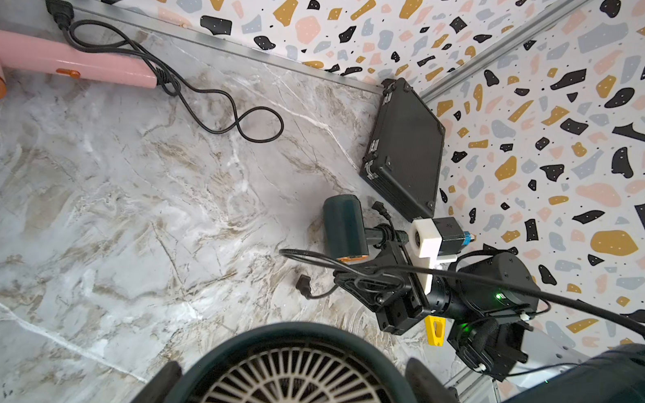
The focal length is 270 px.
[request] What depth does the camera see the pink hair dryer at 34,49 at, in cm? Reply in plain English.
[reply] The depth is 28.6 cm.
[request] what depth is the surface at 396,218 at
I need it in cm. Reply in plain English.
[reply] 69.9 cm, roughly.
[request] The surface at 1,360 or the surface at 445,196: which one is nearer the camera? Reply in plain English.
[reply] The surface at 1,360 is closer.
[request] Let me know the depth of the surface at 154,232. I need it in cm. Reply in plain English.
[reply] Looks like 35.1 cm.
